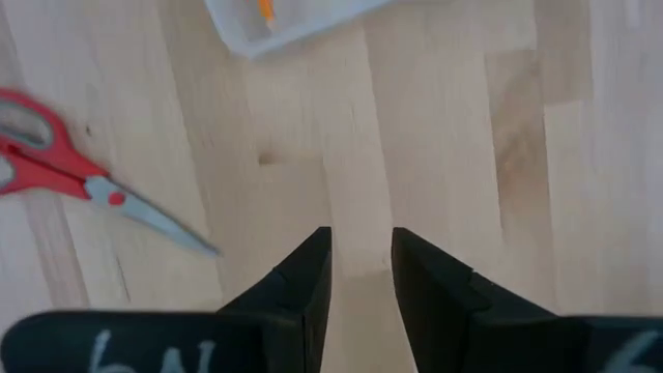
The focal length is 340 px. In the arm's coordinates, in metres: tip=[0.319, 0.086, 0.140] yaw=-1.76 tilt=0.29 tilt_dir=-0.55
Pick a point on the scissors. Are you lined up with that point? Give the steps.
Scissors: pixel (62, 171)
Spot straight below the gripper: (325, 195)
Gap right in the image ≈ -0.179 m
Gap up in the image ≈ 0.018 m
Image right, in the arm's axes = (cos(yaw), sin(yaw)) = (cos(-1.76), sin(-1.76)) = (-0.188, -0.982)
Image up, in the arm's axes = (-sin(yaw), cos(yaw)) = (0.982, -0.188)
Move = gap right * image right + gap up * image up = -0.179 * (-0.188, -0.982) + 0.018 * (0.982, -0.188) = (0.051, 0.172) m
New position = tip + move = (0.319, 0.086) + (0.051, 0.172) = (0.370, 0.258) m
Distance to move = sqrt(0.051^2 + 0.172^2) = 0.179 m
Lined up (within 0.02 m)? 0.179 >= 0.02, so no
